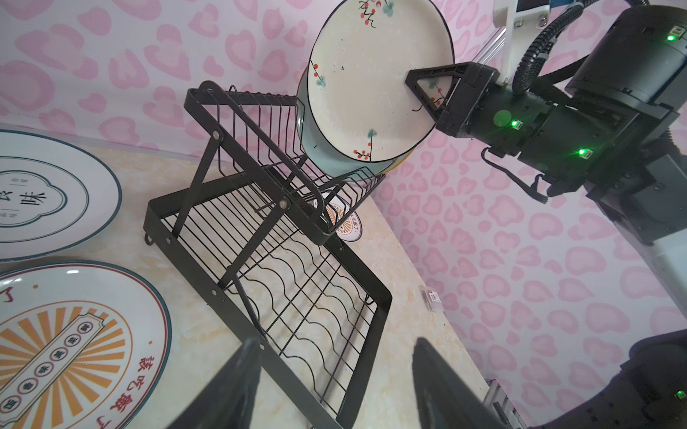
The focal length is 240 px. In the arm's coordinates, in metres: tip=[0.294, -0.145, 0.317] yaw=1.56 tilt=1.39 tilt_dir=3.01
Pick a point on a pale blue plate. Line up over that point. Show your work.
Pale blue plate: pixel (303, 126)
Going straight down, the gripper lands: below the picture
Error right in the picture ~ -0.011 m
Error up in the picture ~ 0.376 m
Picture right, in the arm's axes = (cos(yaw), sin(yaw)) = (cos(1.56), sin(1.56)) = (0.011, 1.000)
Picture up, in the arm's axes = (-sin(yaw), cos(yaw)) = (-1.000, 0.011)
Move = error right * picture right + error up * picture up = -0.011 * (0.011, 1.000) + 0.376 * (-1.000, 0.011) = (-0.376, -0.007) m
Target = tip + move = (0.294, -0.145) + (-0.376, -0.007) = (-0.082, -0.152) m
Length of the move = sqrt((-0.376)**2 + (-0.007)**2) = 0.376 m
Already lined up (within 0.02 m)? 0.376 >= 0.02, so no
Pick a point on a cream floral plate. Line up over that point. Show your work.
Cream floral plate: pixel (374, 84)
Going straight down, the gripper lands: below the picture
Error right in the picture ~ 0.037 m
Error up in the picture ~ 0.321 m
Picture right, in the arm's axes = (cos(yaw), sin(yaw)) = (cos(1.56), sin(1.56)) = (0.011, 1.000)
Picture up, in the arm's axes = (-sin(yaw), cos(yaw)) = (-1.000, 0.011)
Move = error right * picture right + error up * picture up = 0.037 * (0.011, 1.000) + 0.321 * (-1.000, 0.011) = (-0.321, 0.041) m
Target = tip + move = (0.294, -0.145) + (-0.321, 0.041) = (-0.027, -0.104) m
Length of the move = sqrt((-0.321)**2 + 0.041**2) = 0.324 m
Already lined up (within 0.02 m)? 0.324 >= 0.02, so no
